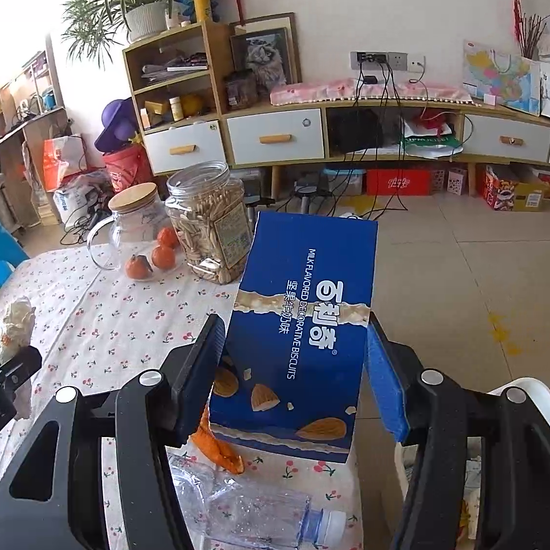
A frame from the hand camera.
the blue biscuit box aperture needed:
5 centimetres
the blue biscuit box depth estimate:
11 centimetres
